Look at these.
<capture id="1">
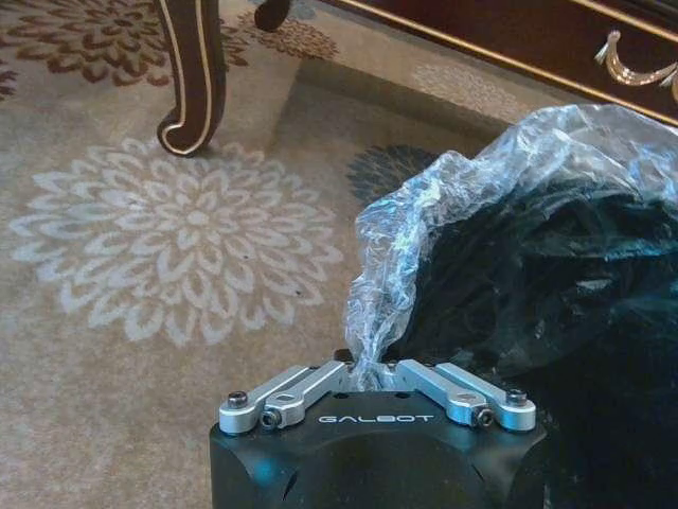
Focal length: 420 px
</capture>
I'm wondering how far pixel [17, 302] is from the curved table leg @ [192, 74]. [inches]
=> As the crow flies, the curved table leg @ [192, 74] to pixel [17, 302] is 15.8 inches.
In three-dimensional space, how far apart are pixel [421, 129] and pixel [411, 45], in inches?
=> The 3D distance between pixel [421, 129] and pixel [411, 45] comes to 26.7 inches.
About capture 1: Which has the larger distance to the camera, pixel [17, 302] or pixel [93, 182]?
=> Looking at pixel [17, 302] and pixel [93, 182], the one further back is pixel [93, 182].
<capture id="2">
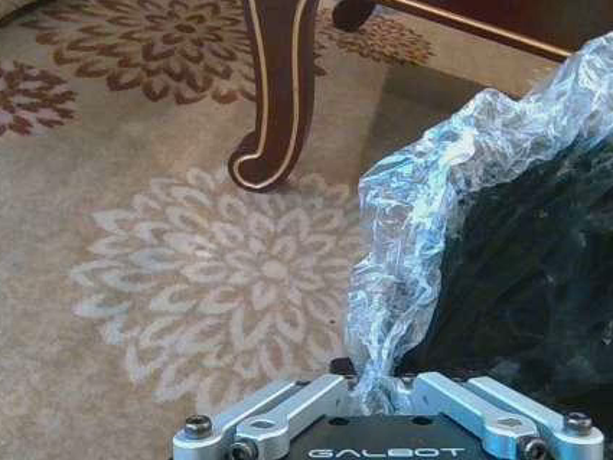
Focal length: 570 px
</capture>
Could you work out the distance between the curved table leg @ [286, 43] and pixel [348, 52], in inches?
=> distance from the curved table leg @ [286, 43] to pixel [348, 52] is roughly 25.2 inches
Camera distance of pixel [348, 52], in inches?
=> Pixel [348, 52] sits 51.3 inches from the camera.
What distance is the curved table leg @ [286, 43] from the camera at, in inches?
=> Measured from the camera, the curved table leg @ [286, 43] is 27.6 inches away.
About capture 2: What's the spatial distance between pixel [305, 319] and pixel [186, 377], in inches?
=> The distance from pixel [305, 319] to pixel [186, 377] is 6.2 inches.
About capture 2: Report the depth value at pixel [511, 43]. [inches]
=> The range from the camera to pixel [511, 43] is 24.7 inches.
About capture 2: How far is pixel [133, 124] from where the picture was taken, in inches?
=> Pixel [133, 124] appears at a camera distance of 36.1 inches.
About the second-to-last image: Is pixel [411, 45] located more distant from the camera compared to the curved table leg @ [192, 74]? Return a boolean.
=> true
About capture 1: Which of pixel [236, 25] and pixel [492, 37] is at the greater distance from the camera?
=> Between pixel [236, 25] and pixel [492, 37], the object deeper in the scene is pixel [236, 25].
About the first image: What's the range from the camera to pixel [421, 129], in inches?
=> Pixel [421, 129] appears at a camera distance of 43.7 inches.
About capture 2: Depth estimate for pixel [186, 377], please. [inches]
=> Pixel [186, 377] is at a depth of 23.7 inches.
